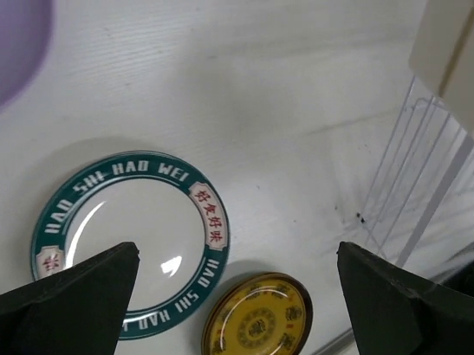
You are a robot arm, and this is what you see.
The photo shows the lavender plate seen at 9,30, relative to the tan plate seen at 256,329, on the left.
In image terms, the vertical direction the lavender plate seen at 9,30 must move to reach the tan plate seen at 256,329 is down.
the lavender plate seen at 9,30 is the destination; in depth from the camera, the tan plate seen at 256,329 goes closer
